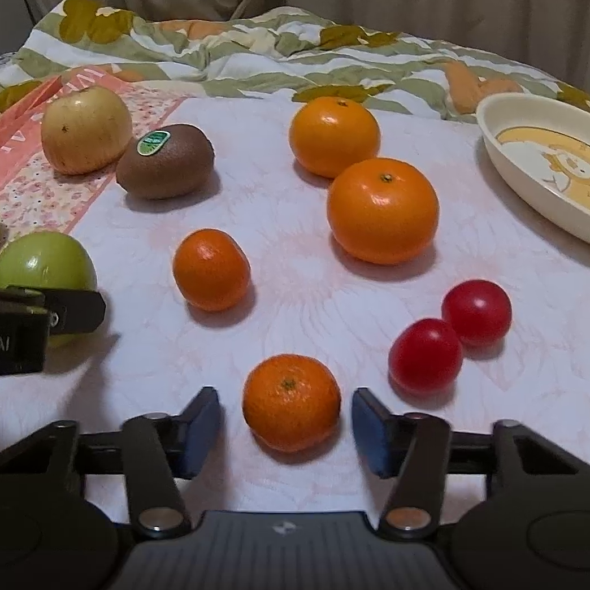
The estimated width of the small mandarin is 0.036 m.
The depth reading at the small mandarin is 0.143 m.
